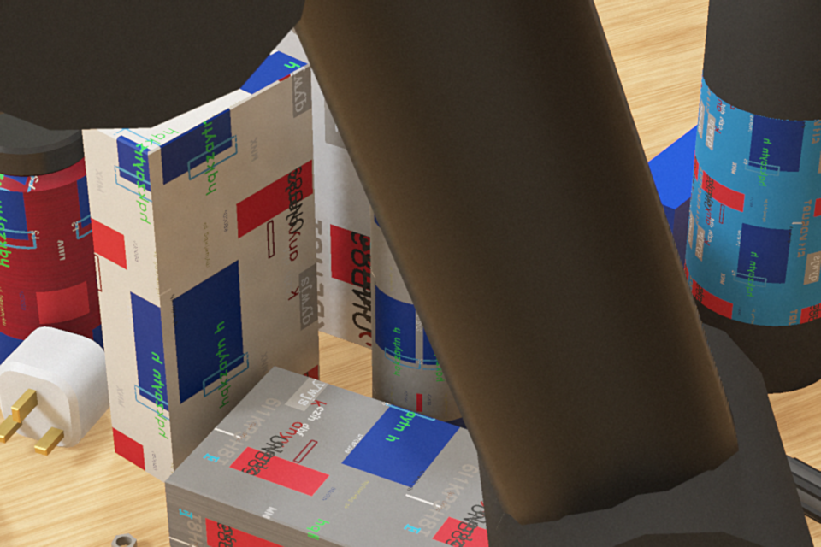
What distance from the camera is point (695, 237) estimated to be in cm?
99.8

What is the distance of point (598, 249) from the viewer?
59.8 cm

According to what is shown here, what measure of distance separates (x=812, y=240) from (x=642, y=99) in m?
0.289

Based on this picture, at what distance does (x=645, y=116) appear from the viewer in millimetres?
1225

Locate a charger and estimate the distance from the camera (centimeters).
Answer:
(53, 389), 96.0 centimeters

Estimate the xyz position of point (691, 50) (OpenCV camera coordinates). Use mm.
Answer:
(168, -133, 1287)

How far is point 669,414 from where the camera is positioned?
636 mm

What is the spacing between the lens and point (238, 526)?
2.951 ft

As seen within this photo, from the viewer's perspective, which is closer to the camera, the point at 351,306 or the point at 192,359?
the point at 192,359

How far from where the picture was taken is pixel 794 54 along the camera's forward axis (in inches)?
35.91

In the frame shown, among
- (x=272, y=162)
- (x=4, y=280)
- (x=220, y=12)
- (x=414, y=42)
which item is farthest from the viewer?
(x=4, y=280)

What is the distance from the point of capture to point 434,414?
37.93 inches

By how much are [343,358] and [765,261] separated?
0.209 m

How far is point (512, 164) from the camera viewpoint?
57.5 centimetres

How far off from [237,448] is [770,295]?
0.835 feet

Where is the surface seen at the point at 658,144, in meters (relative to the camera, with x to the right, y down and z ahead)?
(0.138, -0.072, 1.200)

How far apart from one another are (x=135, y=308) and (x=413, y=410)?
0.136m

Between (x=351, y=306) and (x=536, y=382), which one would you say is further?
(x=351, y=306)
